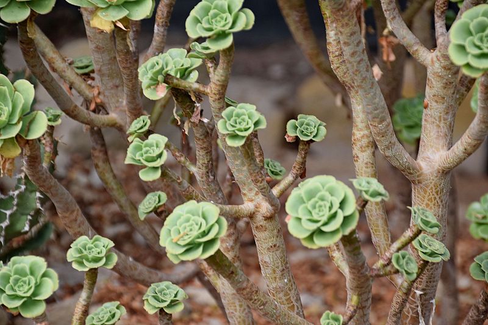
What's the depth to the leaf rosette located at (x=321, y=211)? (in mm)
1034 millimeters
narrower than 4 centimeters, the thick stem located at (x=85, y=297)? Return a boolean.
True
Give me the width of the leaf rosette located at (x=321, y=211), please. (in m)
0.089 meters
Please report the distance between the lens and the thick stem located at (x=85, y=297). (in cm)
127.6 centimeters
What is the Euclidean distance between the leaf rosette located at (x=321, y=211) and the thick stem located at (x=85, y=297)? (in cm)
43.5 centimeters
